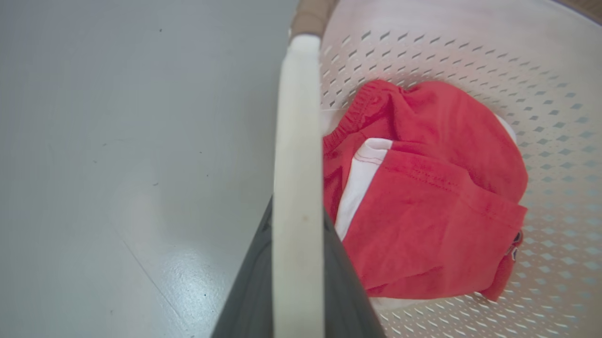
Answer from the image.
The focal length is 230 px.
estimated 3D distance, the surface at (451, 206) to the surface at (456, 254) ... 1.5 inches
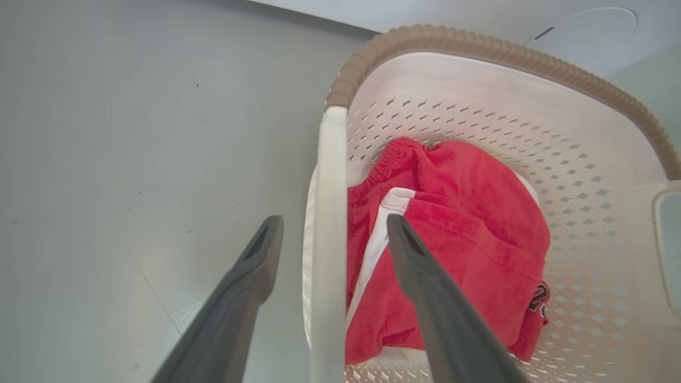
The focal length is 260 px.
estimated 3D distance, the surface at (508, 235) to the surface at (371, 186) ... 4.9 inches
